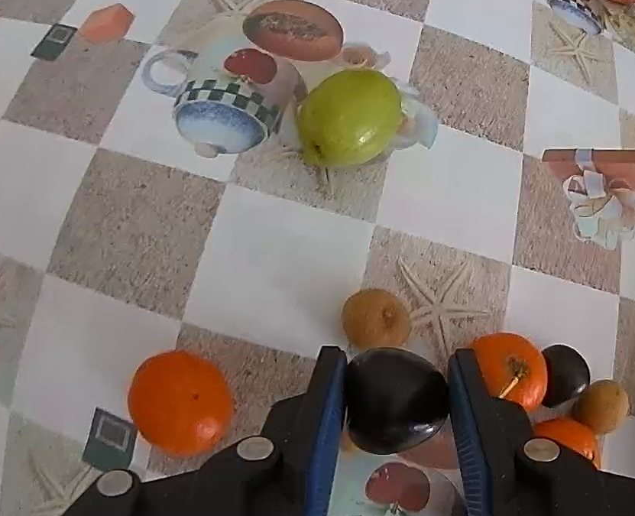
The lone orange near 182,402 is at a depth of 14.6 cm.
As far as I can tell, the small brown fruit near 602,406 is 16.6 cm from the camera.
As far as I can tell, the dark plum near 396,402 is 11.1 cm from the camera.
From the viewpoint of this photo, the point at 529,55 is 23.5 cm away.
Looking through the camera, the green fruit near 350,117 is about 17.6 cm away.
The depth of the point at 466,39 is 23.1 cm.
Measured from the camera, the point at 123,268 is 18.4 cm away.
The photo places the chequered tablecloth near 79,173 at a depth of 19.2 cm.
